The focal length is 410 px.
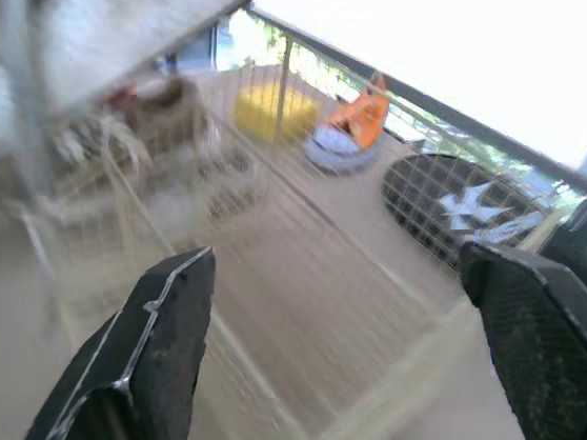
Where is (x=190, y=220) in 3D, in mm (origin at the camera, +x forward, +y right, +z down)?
(425, -105, 0)

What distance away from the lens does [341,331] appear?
15.24 inches

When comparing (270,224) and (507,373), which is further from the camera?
(270,224)

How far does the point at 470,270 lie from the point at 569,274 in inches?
1.01

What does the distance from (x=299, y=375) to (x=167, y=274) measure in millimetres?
291

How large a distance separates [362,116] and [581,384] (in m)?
0.575

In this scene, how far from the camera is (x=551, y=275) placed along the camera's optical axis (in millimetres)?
72

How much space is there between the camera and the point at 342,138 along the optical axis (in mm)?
590

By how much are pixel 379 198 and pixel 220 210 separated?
0.725ft

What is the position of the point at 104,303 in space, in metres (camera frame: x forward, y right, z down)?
(0.373, -0.170, 0.075)

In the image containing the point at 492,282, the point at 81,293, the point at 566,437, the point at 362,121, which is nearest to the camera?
the point at 566,437

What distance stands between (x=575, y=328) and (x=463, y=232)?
1.488 ft

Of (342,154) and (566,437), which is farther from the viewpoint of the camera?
(342,154)

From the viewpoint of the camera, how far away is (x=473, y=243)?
0.320ft

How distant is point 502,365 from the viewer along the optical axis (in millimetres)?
84

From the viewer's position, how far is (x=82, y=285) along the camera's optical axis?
0.382 meters

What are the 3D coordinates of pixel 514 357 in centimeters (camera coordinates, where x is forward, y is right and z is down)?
(7.8, 4.3, 2.7)

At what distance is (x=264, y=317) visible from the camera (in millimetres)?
384

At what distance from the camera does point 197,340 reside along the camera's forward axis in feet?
0.285

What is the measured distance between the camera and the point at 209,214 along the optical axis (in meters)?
0.447

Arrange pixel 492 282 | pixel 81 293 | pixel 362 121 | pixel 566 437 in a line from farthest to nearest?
pixel 362 121 > pixel 81 293 > pixel 492 282 > pixel 566 437

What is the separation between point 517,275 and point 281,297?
0.337 meters
